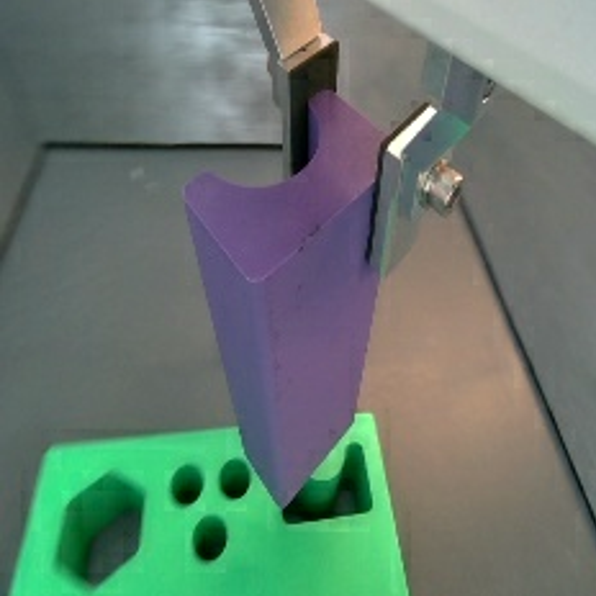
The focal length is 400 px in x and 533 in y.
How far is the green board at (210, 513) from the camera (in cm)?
25.4
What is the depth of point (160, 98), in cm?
52.2
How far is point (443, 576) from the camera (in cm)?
29.8
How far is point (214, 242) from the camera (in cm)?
11.6
